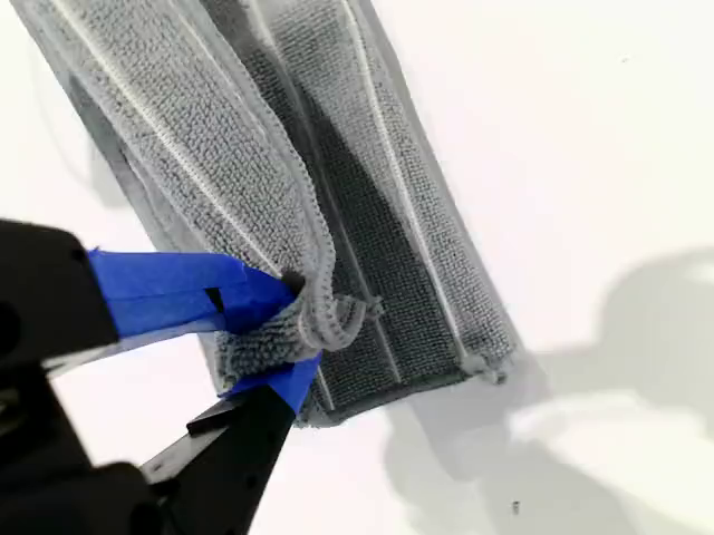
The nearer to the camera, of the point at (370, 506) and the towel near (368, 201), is the towel near (368, 201).
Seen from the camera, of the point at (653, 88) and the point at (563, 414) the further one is the point at (563, 414).
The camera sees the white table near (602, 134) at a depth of 14.3 centimeters.
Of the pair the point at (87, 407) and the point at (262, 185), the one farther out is the point at (87, 407).
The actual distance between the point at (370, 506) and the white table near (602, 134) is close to 15.3 centimeters.
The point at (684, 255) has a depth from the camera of 14.1 centimeters.
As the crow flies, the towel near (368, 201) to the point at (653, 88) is 8.4 centimeters.
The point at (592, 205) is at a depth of 14.7 centimeters.
